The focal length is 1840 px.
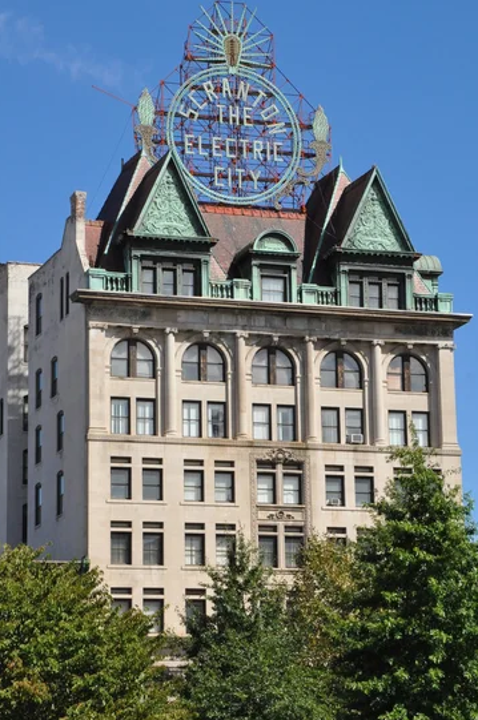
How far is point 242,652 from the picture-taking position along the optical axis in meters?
70.3

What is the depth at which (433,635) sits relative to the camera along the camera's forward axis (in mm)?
61584

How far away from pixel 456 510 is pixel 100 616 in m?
14.0

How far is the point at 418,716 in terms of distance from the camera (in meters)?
61.1

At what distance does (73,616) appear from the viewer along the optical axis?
6492 cm

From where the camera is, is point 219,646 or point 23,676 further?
point 219,646

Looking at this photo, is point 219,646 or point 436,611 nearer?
point 436,611

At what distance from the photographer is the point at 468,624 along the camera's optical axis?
204 ft

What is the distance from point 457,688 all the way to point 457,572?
391 cm

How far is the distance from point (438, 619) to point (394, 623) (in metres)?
1.50

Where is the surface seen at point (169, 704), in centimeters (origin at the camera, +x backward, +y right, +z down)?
(-6695, -252, 1257)

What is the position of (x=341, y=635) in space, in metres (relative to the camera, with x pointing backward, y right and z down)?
(-64.41, 3.59, 9.66)

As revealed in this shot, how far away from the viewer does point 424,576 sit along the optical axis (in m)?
63.5

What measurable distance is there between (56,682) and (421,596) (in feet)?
42.4

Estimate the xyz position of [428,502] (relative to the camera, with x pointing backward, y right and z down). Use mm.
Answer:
(-64859, 6672, 5028)

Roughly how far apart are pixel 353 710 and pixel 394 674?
3526 mm

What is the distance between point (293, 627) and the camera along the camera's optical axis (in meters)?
78.9

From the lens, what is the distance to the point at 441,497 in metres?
64.6

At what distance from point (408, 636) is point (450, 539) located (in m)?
3.67

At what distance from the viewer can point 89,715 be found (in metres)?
61.6
